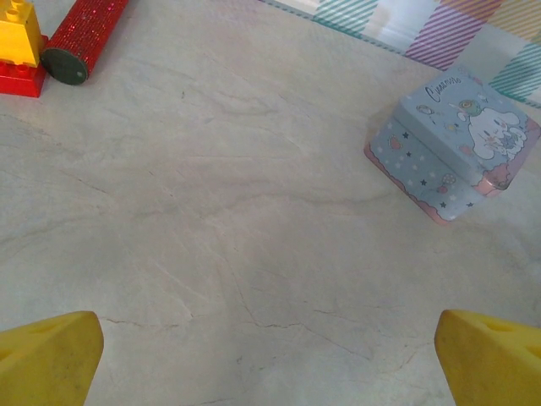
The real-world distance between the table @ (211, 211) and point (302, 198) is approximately 3.5 inches.
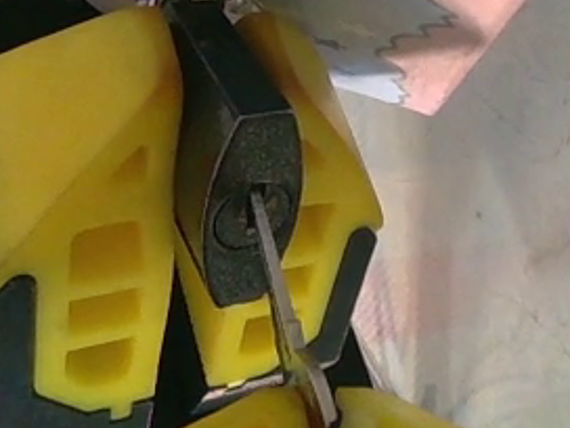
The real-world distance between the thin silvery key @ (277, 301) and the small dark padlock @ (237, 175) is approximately 0.7 inches.
